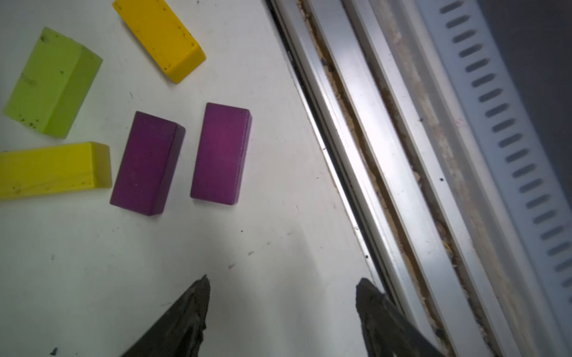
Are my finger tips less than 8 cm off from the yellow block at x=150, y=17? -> no
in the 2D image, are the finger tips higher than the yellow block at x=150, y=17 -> no
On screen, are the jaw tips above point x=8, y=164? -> no
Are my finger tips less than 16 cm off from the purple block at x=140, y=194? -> yes
